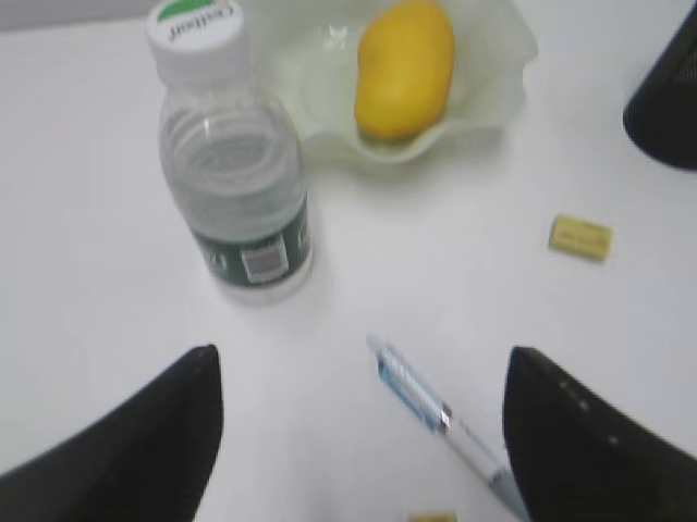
**Question:** If the camera rolled a half turn around its lens axis, which side of the image would the bottle seen at (229,140) be on, right or left?
**Answer:** Right.

**Question:** Which direction, left or right, do you sweep the bottle seen at (229,140) to get it farther from the gripper, as the camera sees it?
**Answer:** Left.

